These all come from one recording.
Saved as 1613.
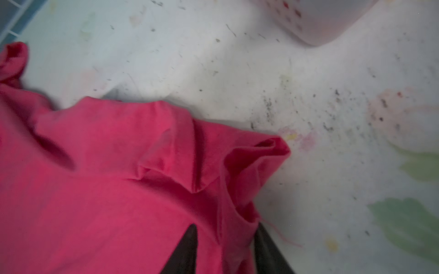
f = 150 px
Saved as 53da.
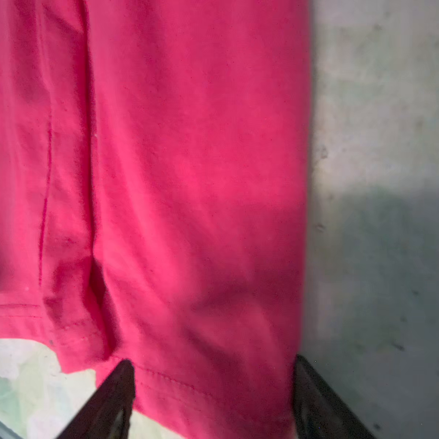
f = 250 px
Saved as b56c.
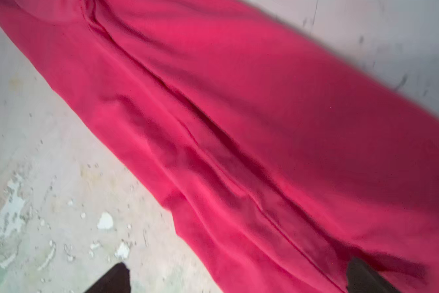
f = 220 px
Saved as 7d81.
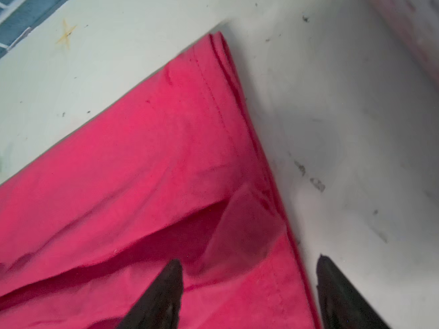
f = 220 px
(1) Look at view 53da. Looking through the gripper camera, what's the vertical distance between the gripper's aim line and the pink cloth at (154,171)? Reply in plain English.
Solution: Should be 6.2 cm up.
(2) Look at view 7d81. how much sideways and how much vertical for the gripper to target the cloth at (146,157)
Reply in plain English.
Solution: Slide 6.9 cm left and 0.5 cm up.
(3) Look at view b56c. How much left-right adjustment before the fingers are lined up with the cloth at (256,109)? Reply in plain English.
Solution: Around 2.1 cm right.
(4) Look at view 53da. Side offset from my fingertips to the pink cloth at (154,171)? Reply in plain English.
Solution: About 2.0 cm left, I think.
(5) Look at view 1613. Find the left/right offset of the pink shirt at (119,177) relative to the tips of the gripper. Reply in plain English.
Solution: Estimate: 9.5 cm left.
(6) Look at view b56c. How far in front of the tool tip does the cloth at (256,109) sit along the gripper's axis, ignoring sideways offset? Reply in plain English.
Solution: Close to 11.9 cm.
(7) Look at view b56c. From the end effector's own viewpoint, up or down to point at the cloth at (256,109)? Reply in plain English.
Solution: Up, in the camera frame.
